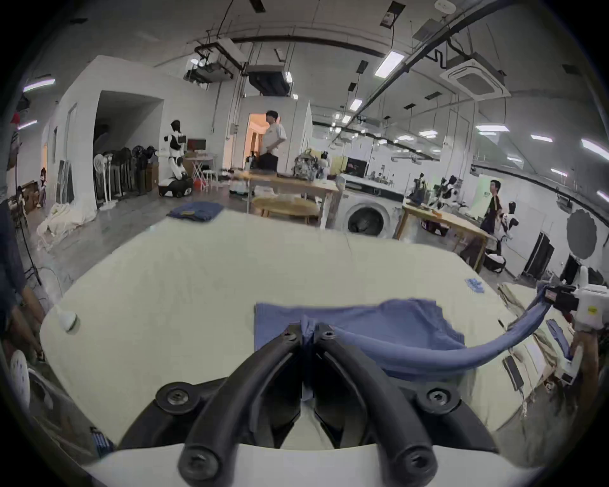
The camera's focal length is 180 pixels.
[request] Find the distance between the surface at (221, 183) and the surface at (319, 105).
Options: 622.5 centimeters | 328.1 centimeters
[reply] 622.5 centimeters
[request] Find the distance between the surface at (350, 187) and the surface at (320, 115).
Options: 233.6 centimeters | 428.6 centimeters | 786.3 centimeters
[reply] 786.3 centimeters
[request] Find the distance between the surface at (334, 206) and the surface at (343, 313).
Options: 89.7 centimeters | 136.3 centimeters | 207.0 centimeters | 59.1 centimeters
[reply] 136.3 centimeters
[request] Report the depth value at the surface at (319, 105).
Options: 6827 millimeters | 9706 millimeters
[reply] 6827 millimeters
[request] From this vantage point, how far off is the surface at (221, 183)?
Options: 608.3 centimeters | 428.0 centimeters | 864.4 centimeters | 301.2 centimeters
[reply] 428.0 centimeters
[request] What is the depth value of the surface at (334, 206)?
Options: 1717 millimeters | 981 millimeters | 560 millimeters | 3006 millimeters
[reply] 1717 millimeters
